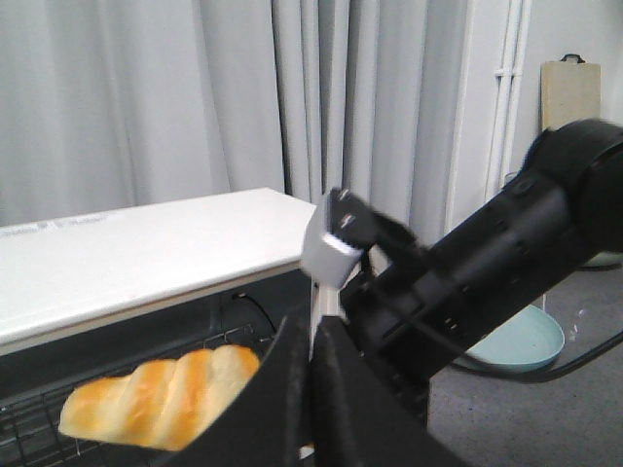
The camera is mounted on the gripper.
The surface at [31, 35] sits 0.522 m from the camera.
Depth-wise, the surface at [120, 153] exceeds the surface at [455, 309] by 0.375 m.
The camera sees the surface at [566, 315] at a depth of 0.689 m.
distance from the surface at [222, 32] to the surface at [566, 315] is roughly 0.629 m
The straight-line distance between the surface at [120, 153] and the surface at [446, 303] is 0.504 m.
